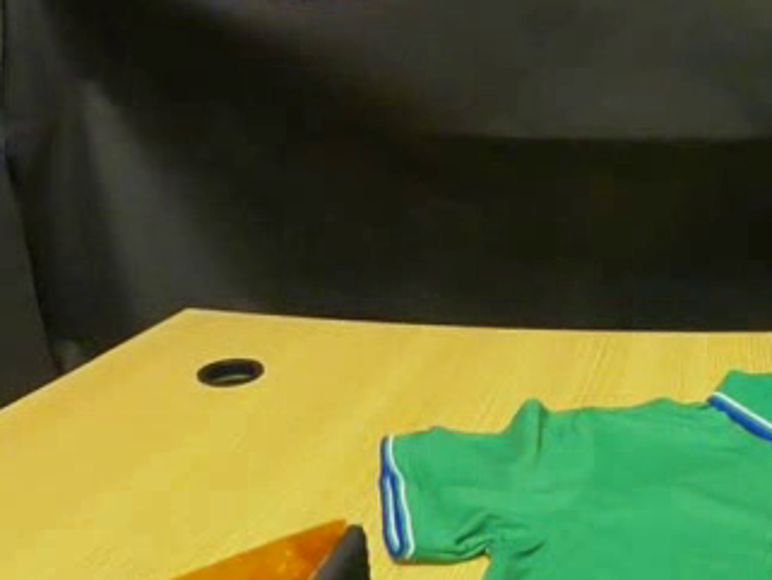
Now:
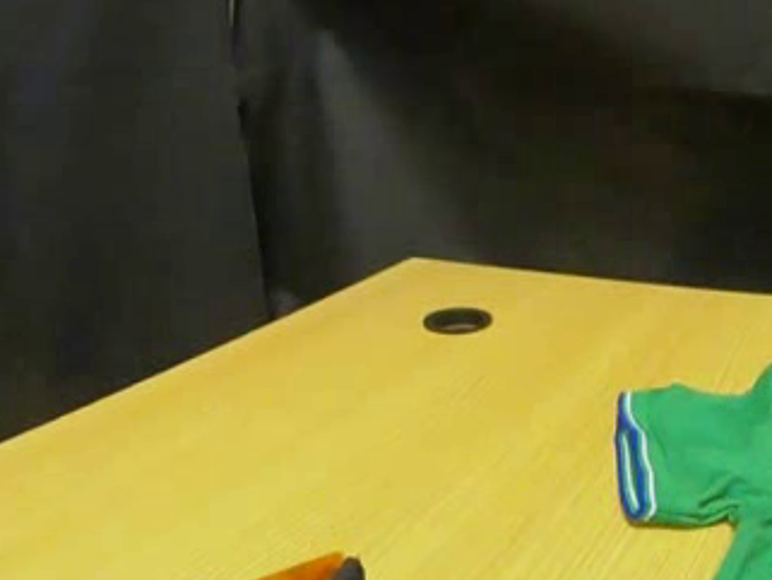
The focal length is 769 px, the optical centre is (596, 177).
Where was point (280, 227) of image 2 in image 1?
[56, 282]
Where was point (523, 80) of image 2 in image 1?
[280, 126]
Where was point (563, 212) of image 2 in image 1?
[327, 255]
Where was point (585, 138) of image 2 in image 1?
[342, 181]
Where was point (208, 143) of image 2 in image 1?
out of view
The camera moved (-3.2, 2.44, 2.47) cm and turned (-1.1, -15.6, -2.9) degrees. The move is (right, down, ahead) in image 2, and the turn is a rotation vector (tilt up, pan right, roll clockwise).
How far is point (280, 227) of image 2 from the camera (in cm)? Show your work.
Same point in image 1: (56, 282)
Lens distortion: too large to triangulate
Depth ≈ 81.0 cm
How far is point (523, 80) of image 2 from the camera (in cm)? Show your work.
Same point in image 1: (280, 126)
Lens distortion: too large to triangulate
Depth ≈ 69.7 cm
